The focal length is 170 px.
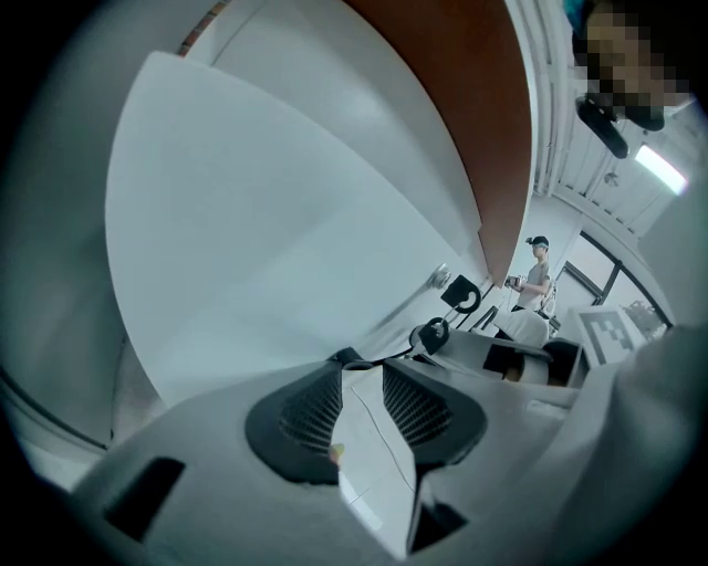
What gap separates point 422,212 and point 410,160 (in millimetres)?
47

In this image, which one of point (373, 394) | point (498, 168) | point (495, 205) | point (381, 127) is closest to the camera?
point (381, 127)

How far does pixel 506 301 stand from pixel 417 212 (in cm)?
288.1

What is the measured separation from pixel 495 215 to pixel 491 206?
0.76 inches

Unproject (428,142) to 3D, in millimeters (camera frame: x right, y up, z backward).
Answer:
(46, 88, -88)

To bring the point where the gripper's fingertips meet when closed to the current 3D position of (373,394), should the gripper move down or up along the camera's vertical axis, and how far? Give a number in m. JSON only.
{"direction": "down", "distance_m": 0.497}

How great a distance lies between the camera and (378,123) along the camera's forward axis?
6.8 centimetres

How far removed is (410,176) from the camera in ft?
0.327

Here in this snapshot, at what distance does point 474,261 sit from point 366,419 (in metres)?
0.682

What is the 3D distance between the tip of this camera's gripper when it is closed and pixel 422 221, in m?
0.114

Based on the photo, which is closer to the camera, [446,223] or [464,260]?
[446,223]

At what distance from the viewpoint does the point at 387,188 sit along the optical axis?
105 millimetres

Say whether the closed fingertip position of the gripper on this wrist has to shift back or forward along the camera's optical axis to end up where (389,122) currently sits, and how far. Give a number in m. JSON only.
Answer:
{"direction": "back", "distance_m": 0.040}

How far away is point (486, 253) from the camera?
35.9 centimetres

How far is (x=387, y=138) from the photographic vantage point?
0.075m

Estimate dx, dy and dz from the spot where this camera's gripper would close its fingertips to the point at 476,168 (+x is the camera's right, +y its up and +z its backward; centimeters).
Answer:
(9.3, 14.6, -0.2)

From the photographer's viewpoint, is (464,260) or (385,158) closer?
(385,158)

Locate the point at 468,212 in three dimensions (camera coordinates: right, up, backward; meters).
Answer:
(0.131, 0.075, -0.172)

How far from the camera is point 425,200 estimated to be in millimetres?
121

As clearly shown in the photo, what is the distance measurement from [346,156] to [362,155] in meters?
0.012

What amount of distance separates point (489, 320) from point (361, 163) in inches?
53.99

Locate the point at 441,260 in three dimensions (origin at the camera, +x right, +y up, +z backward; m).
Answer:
(0.106, 0.020, -0.201)

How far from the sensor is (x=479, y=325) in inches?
39.83

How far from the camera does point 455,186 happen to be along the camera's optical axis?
0.130 m

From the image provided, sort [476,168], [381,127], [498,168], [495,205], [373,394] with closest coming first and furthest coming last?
[381,127], [498,168], [476,168], [495,205], [373,394]

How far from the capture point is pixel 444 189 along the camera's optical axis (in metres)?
0.125

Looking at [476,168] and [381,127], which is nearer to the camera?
[381,127]
